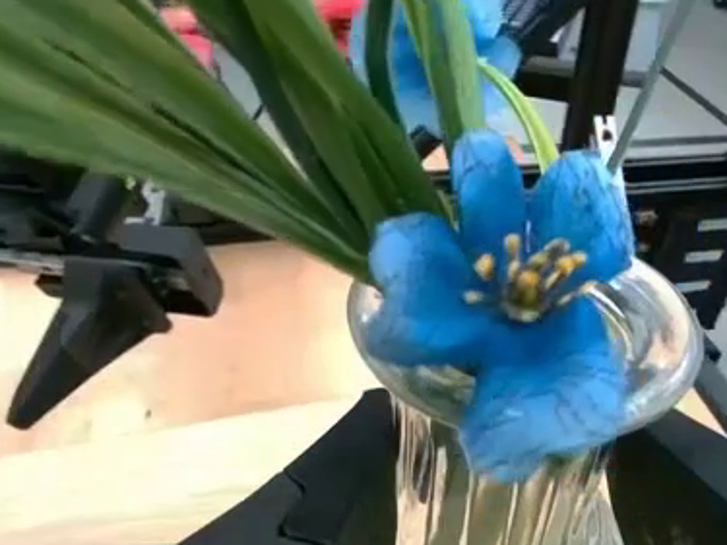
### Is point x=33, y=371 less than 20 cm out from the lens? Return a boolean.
False

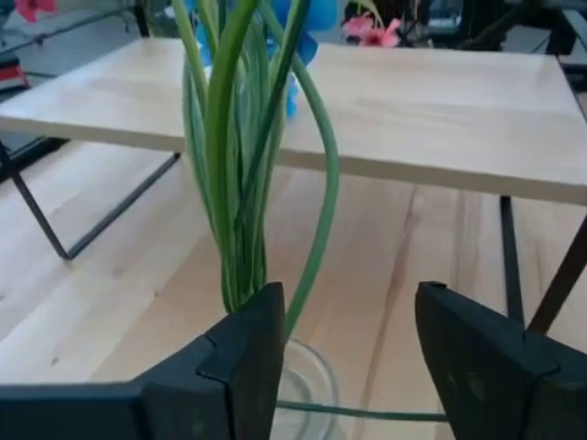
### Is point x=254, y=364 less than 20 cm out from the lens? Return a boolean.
True

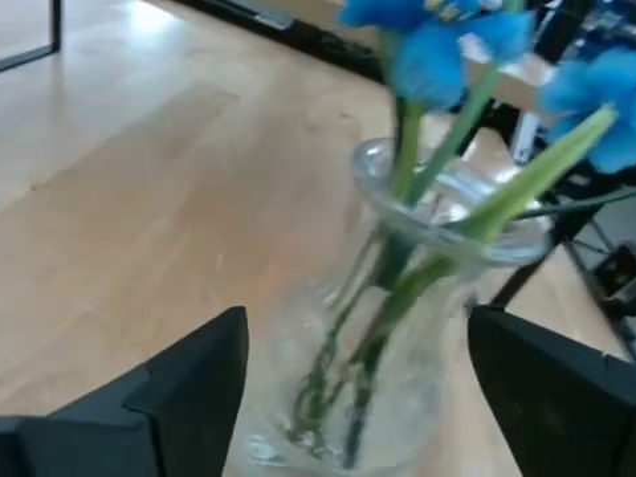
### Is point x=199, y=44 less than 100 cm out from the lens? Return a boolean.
True

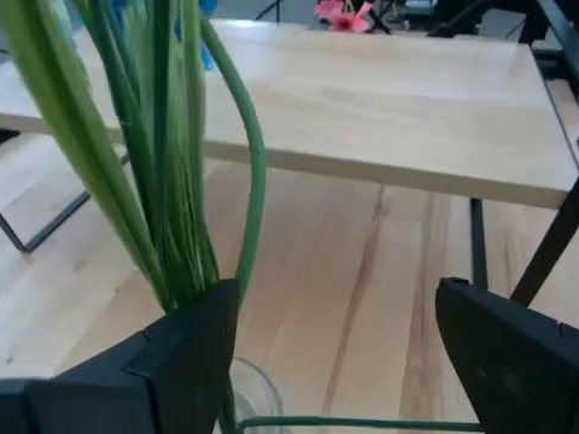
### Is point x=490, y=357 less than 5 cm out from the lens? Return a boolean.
False

